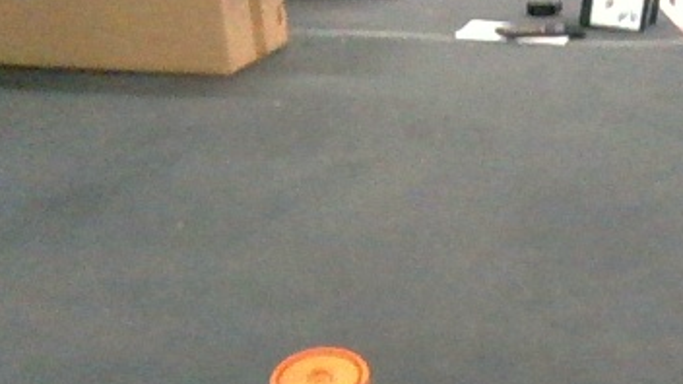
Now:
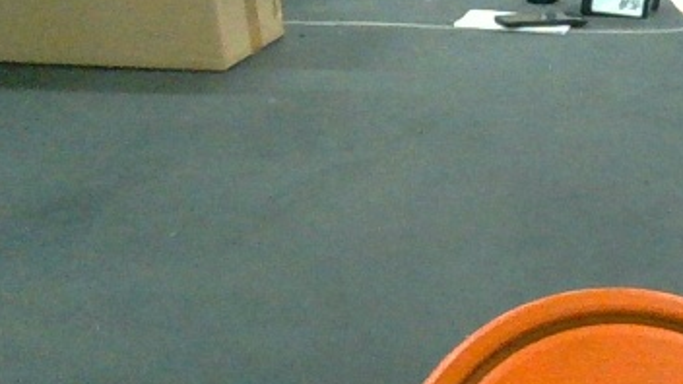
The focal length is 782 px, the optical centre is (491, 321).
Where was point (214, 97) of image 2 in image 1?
[219, 100]
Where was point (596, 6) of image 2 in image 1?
[595, 19]
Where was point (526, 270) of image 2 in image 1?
[526, 263]
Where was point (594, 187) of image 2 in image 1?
[592, 187]
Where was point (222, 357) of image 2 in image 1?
[228, 340]
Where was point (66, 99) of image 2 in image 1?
[74, 101]
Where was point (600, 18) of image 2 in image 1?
[598, 30]
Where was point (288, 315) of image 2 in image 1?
[293, 301]
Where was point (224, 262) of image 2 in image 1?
[230, 253]
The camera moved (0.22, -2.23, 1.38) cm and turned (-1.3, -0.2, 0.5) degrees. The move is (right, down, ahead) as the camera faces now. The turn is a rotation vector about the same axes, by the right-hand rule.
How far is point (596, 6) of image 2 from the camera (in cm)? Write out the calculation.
In image 1: (595, 19)
Lens distortion: small
Corrected for the turn = (595, 19) rotated by (1.3, 0.2, -0.5) degrees = (596, -3)
Parallax in y = -3 - 6 = -9 px, too small to triangulate
Depth ≈ 152.9 cm
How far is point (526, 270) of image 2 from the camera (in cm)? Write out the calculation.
In image 1: (526, 263)
Lens distortion: small
Corrected for the turn = (526, 263) rotated by (1.3, 0.2, -0.5) degrees = (528, 245)
Parallax in y = 245 - 270 = -25 px
Pixels from centre = 245 - 321 = -76 px
Depth = (focal length * move down - pixels from centre * move ahead) / parallax = (782 * (-2.23) - (-76) * 1.38) / (-25) = (-1743.86 - (-104.88)) / (-25) = -1638.98 / (-25) = 65.6 cm
